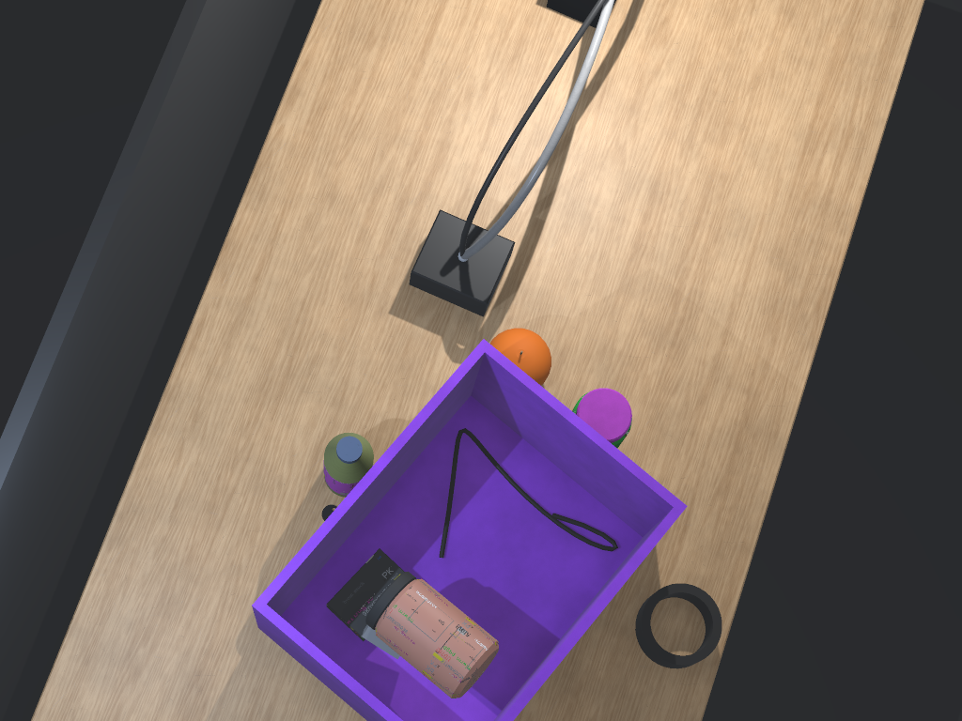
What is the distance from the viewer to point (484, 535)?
2.373 metres

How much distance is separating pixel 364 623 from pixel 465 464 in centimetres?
23.8

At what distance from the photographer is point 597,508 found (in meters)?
2.393

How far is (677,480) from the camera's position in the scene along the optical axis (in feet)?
7.916

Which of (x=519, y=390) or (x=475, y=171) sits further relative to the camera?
(x=475, y=171)

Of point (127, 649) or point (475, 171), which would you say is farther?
point (475, 171)

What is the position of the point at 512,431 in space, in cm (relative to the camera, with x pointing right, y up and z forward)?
(3.9, -8.9, 240.9)

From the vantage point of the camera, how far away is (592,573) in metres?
2.372

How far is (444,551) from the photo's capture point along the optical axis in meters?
2.365

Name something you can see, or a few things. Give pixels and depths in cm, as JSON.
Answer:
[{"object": "box", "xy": [364, 591], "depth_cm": 231.6}]

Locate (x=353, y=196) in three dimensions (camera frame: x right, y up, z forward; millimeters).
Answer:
(-163, 210, 2471)

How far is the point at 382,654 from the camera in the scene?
91.64 inches

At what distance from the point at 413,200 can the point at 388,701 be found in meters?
0.637

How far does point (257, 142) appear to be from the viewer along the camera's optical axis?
2.722 metres

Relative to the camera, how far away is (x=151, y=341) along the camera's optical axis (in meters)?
2.450

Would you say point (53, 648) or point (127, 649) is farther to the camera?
point (53, 648)

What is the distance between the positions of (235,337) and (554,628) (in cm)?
53.7

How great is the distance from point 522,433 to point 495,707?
1.101 feet
